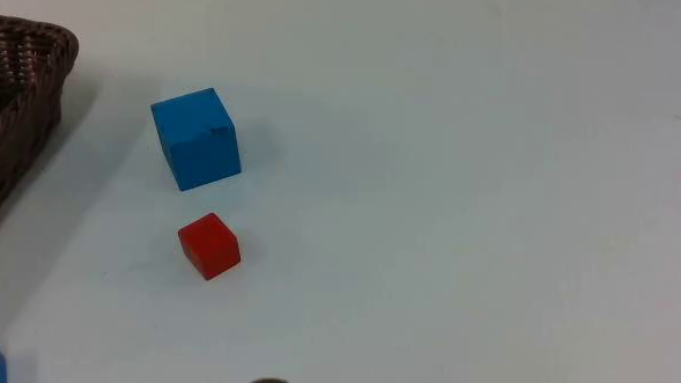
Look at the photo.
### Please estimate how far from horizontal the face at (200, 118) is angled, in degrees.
1

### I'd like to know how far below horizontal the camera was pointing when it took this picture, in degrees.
46

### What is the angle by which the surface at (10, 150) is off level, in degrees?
68

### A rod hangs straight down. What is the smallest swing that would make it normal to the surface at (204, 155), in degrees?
86

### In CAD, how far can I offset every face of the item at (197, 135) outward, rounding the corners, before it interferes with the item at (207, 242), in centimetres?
5.4

